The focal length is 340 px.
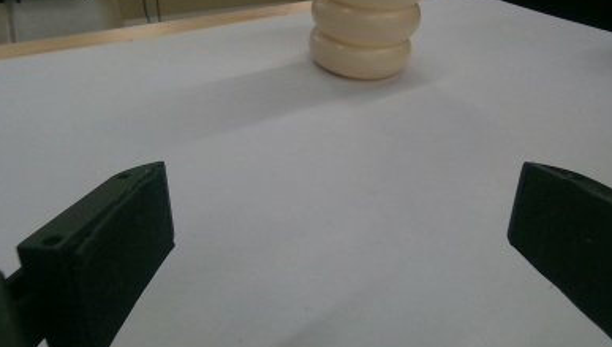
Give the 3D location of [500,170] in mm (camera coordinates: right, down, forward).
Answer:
(140, -2, 247)

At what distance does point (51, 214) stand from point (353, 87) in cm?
25.1

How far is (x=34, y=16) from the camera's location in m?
2.172

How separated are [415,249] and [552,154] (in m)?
0.163

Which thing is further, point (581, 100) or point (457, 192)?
point (581, 100)

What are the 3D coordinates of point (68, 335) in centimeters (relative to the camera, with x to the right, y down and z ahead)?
(-4.2, 2.9, 6.0)

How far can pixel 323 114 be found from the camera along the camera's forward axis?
285mm

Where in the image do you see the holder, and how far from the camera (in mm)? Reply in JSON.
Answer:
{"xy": [366, 34], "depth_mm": 295}

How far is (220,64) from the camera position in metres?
0.341

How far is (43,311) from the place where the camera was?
59 millimetres

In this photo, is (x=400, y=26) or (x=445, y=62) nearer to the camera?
(x=400, y=26)

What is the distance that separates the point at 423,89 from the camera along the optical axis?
331 millimetres

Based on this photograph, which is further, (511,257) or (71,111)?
(71,111)

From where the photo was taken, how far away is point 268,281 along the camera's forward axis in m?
0.168

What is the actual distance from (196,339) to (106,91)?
236 millimetres

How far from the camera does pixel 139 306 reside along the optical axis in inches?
6.03

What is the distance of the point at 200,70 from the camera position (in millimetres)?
328

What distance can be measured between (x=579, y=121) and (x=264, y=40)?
0.324 m
